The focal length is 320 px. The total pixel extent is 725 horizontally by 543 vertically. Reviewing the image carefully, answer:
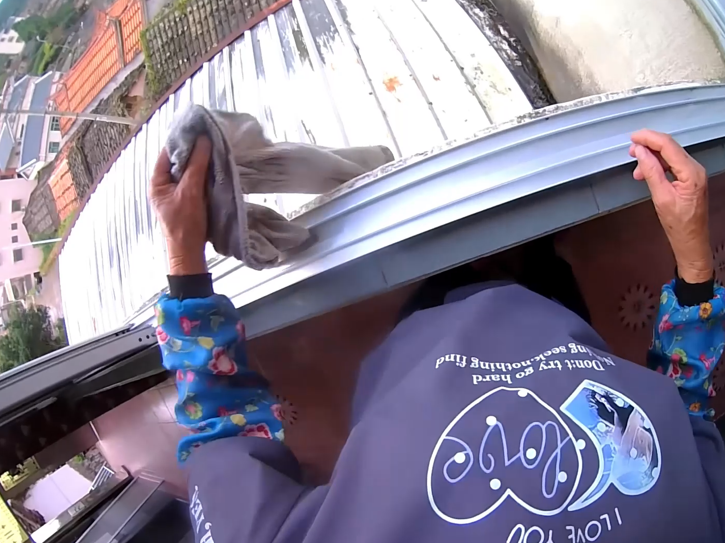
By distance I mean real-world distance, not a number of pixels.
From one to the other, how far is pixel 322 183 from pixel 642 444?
0.44 metres

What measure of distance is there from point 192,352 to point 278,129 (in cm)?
164.6

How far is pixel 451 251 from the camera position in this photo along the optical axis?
38.2cm

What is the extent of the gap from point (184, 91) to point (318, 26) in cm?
115.4

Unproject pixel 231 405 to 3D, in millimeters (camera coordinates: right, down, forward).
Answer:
(-138, 136, 292)

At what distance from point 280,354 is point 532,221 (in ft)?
4.66

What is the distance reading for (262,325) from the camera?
49.1cm

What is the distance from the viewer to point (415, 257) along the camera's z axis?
39.8 centimetres

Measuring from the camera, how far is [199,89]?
1.85 m

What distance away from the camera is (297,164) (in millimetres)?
383

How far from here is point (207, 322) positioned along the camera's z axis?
28.9cm

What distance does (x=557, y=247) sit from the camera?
3.083ft

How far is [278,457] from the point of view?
25.8cm

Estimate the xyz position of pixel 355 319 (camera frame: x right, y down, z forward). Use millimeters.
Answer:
(-31, 205, 1361)

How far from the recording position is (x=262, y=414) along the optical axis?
11.55 inches

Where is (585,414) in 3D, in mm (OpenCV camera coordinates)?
(134, 84, 144)

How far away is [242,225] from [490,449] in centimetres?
28.2
